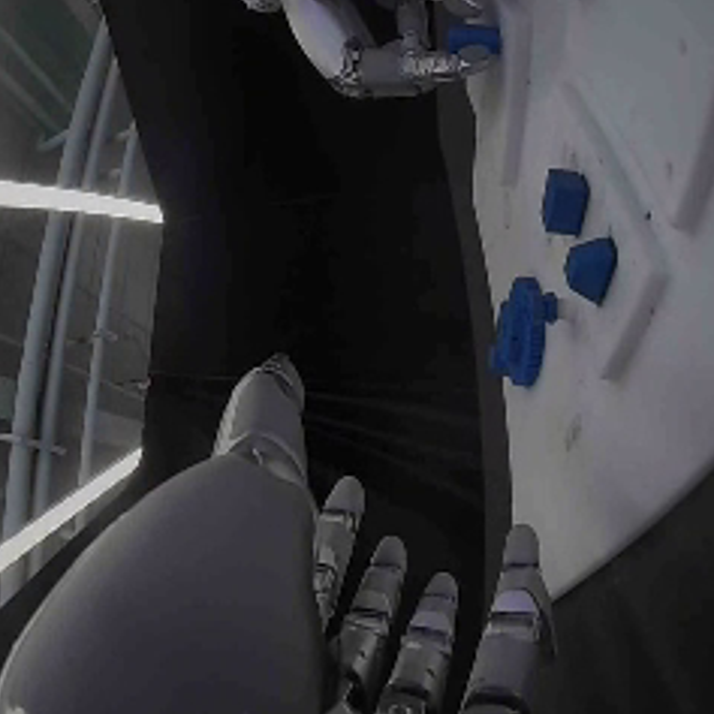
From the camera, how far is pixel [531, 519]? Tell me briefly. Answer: Pixel [531, 519] sits 243 millimetres from the camera.
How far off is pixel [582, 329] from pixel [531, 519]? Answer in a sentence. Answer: Pixel [582, 329] lies at a distance from pixel [531, 519] of about 105 millimetres.
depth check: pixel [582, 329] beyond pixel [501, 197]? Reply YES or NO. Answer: NO
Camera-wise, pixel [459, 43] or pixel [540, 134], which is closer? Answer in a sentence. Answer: In this photo, of pixel [459, 43] and pixel [540, 134], the one closer to the camera is pixel [540, 134].
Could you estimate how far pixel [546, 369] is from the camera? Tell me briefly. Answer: The camera is separated from pixel [546, 369] by 235 millimetres.
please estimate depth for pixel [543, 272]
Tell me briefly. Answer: Along the camera's viewing axis, pixel [543, 272] is 242 millimetres out.
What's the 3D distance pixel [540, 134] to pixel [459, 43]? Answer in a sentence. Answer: The segment joining pixel [540, 134] and pixel [459, 43] has a length of 84 millimetres.
